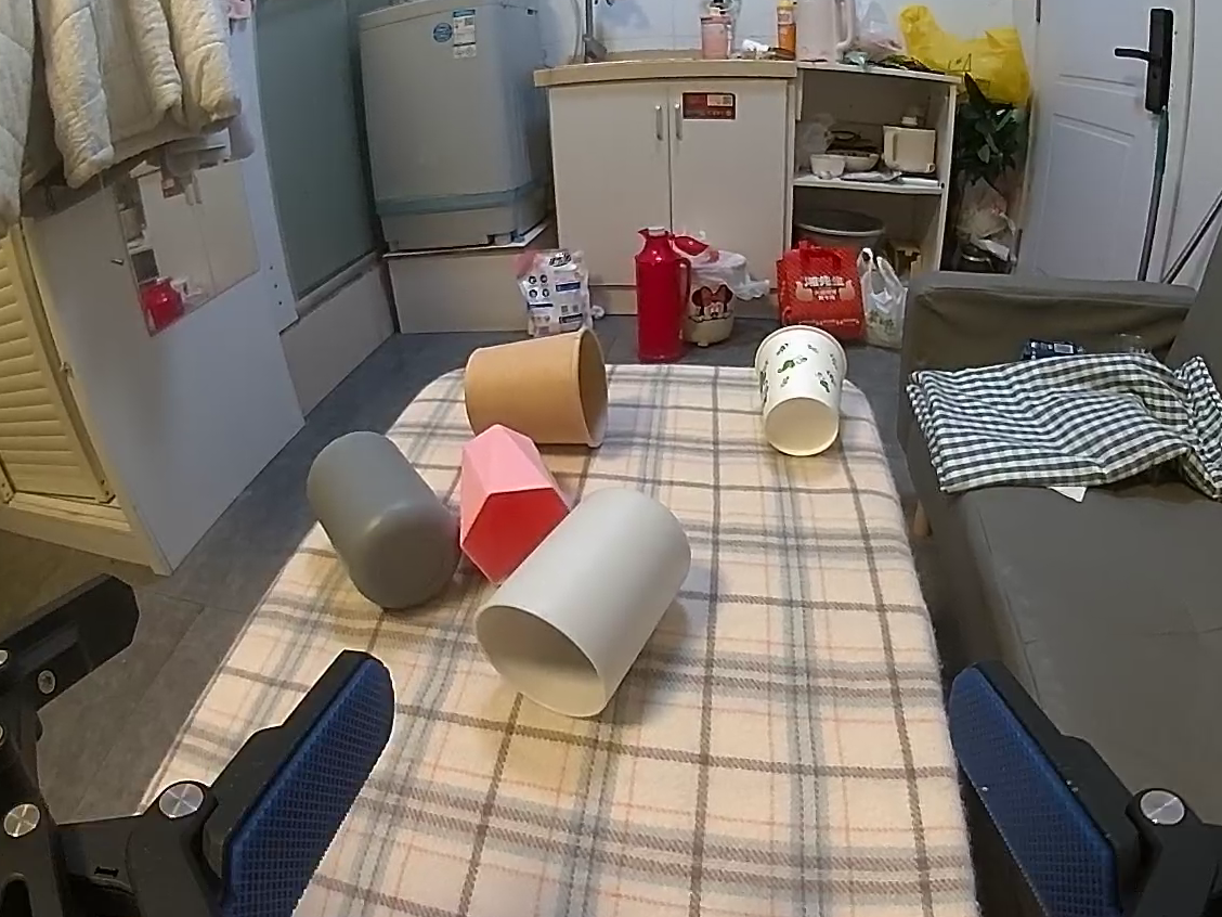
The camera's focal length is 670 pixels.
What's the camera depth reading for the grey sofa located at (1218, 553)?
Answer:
64.3 cm
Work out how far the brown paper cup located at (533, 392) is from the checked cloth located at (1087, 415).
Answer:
78.0 cm
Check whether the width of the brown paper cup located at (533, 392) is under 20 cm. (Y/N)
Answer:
Y
